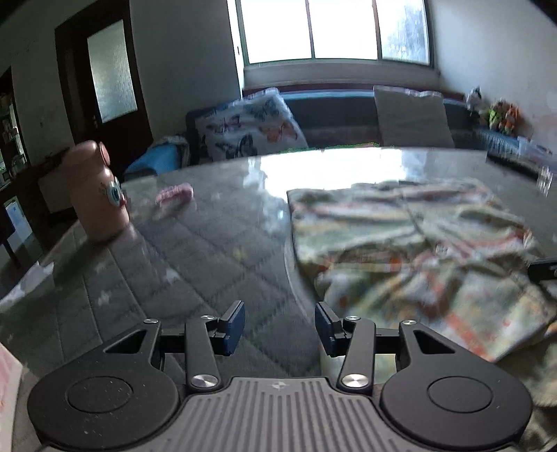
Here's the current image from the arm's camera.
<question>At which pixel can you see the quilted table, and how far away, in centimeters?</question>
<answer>(195, 264), 27.1 centimetres</answer>
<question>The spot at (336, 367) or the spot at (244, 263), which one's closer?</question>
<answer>the spot at (336, 367)</answer>
